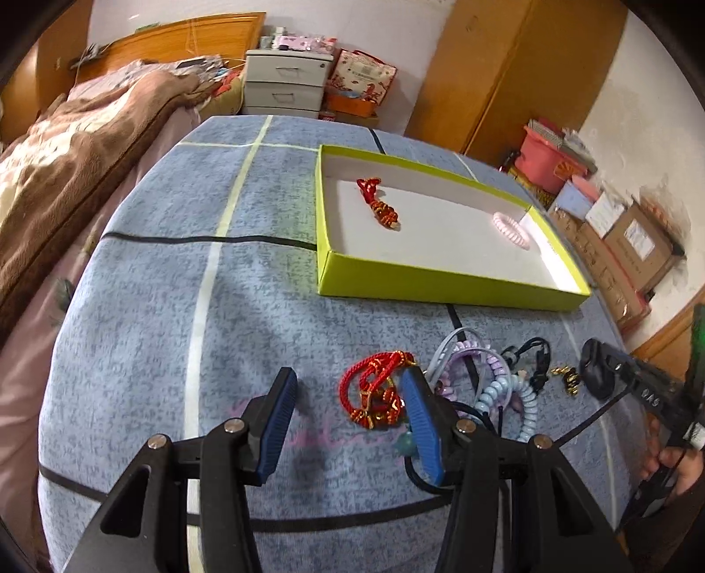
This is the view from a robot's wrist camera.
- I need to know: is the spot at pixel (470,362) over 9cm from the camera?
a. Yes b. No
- a.
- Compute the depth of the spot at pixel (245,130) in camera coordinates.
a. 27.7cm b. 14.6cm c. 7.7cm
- a.
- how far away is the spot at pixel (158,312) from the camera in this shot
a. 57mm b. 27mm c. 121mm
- c.
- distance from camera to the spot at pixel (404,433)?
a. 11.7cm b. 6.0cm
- a.
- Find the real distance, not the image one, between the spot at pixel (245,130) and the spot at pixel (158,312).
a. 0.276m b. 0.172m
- a.
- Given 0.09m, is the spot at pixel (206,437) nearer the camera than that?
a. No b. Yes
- b.
